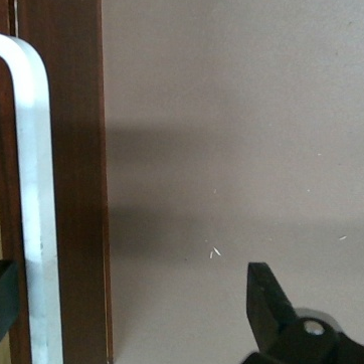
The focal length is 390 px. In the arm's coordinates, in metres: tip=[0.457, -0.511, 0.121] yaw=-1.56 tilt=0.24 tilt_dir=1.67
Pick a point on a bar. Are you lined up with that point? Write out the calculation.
Bar: pixel (33, 191)
Where the gripper would land: (185, 199)
Error right in the image ~ -0.028 m
Error up in the image ~ 0.045 m
Image right, in the arm's axes = (cos(yaw), sin(yaw)) = (cos(-1.56), sin(-1.56)) = (0.011, -1.000)
Image up, in the arm's axes = (-sin(yaw), cos(yaw)) = (1.000, 0.011)
Move = error right * image right + error up * image up = -0.028 * (0.011, -1.000) + 0.045 * (1.000, 0.011) = (0.045, 0.028) m
Target = tip + move = (0.457, -0.511) + (0.045, 0.028) = (0.502, -0.483) m
Length of the move = sqrt(0.045**2 + 0.028**2) = 0.053 m
Lined up (within 0.02 m)? 0.053 >= 0.02, so no
